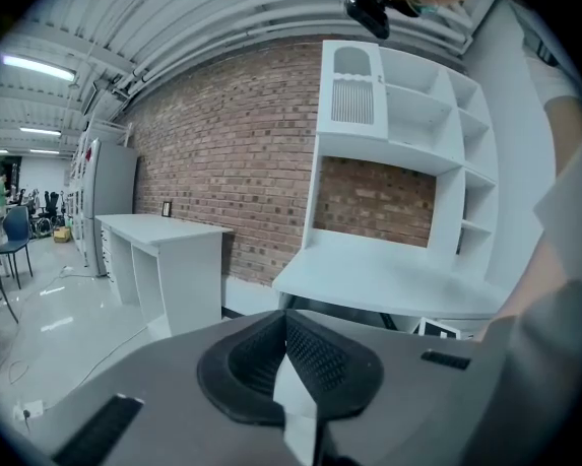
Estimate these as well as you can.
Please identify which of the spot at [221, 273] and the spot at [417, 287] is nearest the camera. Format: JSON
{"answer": "spot at [417, 287]"}
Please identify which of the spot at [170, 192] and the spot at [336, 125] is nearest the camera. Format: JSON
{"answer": "spot at [336, 125]"}
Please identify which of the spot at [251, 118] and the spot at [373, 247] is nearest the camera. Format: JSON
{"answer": "spot at [373, 247]"}
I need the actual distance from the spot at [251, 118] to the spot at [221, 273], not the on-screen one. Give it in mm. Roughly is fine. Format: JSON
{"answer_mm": 1237}
